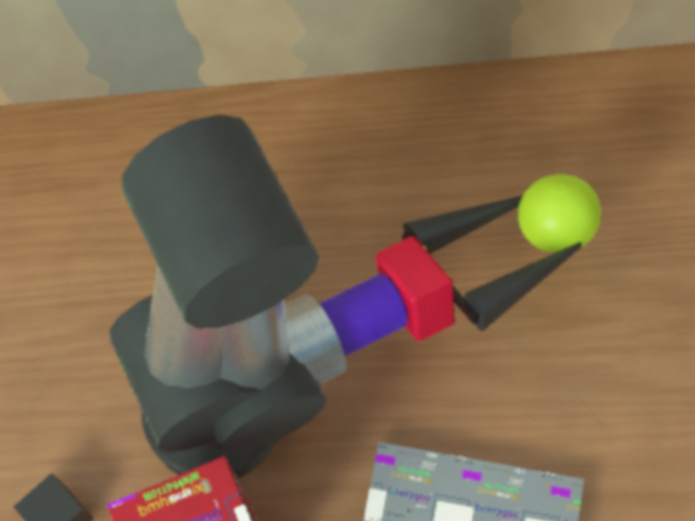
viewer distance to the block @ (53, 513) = 106.6 cm.
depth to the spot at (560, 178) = 108.6 cm.
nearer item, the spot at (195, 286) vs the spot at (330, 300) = The spot at (195, 286).
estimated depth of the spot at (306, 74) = 125.7 cm.
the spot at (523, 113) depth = 123.6 cm.
